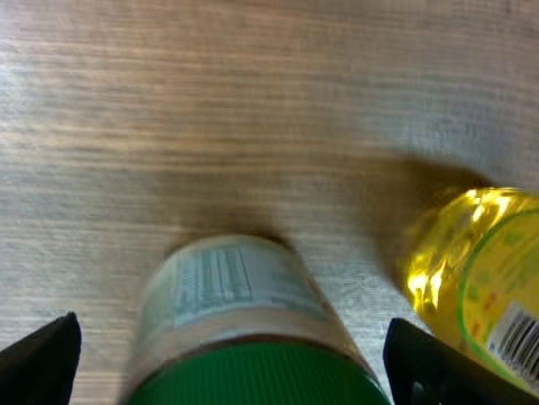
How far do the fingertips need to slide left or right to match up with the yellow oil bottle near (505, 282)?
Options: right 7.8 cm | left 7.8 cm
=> right 7.8 cm
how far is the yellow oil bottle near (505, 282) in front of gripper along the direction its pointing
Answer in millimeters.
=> 12 mm
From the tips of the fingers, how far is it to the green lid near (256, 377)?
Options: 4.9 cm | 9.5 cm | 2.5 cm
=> 2.5 cm
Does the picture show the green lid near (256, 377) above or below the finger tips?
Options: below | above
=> below
